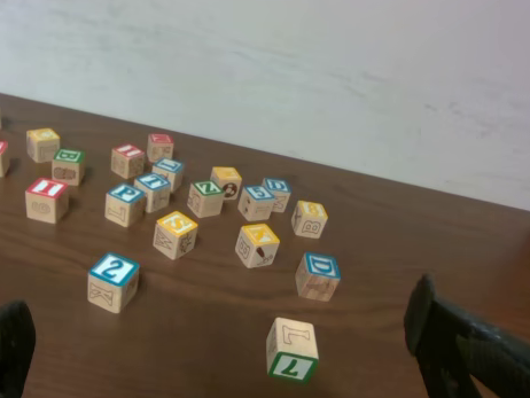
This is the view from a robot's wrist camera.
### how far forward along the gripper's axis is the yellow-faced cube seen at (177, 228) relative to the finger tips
233 millimetres.

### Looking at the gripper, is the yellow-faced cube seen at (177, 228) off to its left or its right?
Left.

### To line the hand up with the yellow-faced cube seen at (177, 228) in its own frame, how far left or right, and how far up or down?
Left: 37 millimetres, down: 101 millimetres.

